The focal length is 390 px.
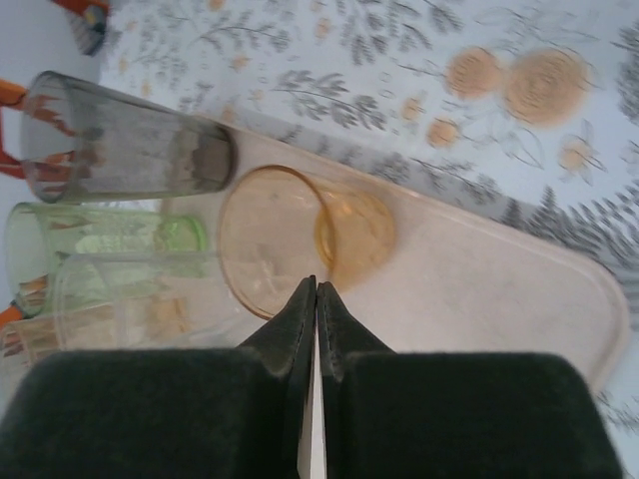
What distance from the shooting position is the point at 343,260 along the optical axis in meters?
0.28

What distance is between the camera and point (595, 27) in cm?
19.9

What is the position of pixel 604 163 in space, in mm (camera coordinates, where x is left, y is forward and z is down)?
(-145, 200, -38)

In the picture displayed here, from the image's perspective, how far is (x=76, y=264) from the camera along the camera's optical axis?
0.848 ft

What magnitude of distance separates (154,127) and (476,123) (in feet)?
0.70

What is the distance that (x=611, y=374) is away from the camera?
20.3cm

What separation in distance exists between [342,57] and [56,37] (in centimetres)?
42.9

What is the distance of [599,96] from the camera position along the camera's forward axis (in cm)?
19.9

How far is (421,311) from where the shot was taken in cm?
25.8

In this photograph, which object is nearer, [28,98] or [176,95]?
[28,98]

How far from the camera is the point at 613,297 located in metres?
0.20

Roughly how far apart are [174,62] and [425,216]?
1.007ft

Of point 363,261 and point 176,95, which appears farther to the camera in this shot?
point 176,95

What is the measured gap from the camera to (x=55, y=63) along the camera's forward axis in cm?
50.5

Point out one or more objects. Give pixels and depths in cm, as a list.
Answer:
- translucent plastic tumblers (290, 239): 28.7 cm

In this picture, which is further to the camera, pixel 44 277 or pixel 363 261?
pixel 44 277

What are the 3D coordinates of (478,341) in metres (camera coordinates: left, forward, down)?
(-0.096, 0.238, 0.063)

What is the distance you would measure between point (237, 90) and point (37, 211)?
18.3 centimetres
